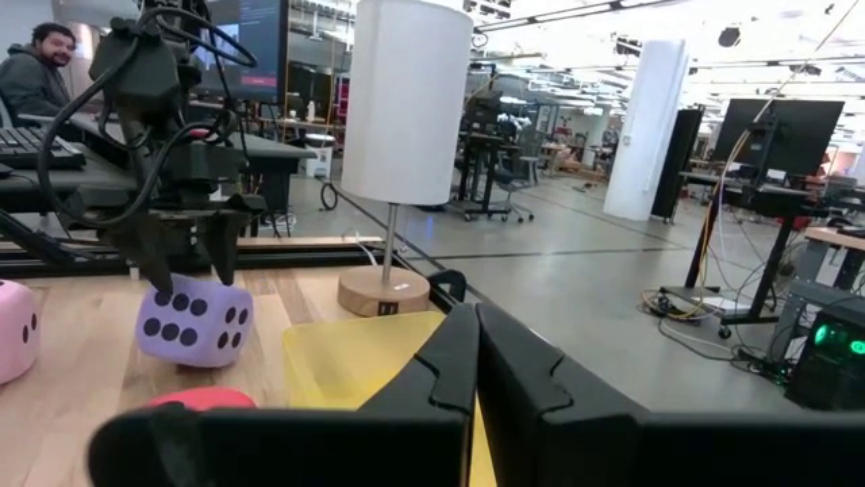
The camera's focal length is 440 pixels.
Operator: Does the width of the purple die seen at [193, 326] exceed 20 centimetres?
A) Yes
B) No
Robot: B) No
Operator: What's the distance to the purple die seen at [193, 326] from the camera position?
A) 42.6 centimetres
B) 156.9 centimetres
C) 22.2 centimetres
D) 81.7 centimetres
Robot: A) 42.6 centimetres
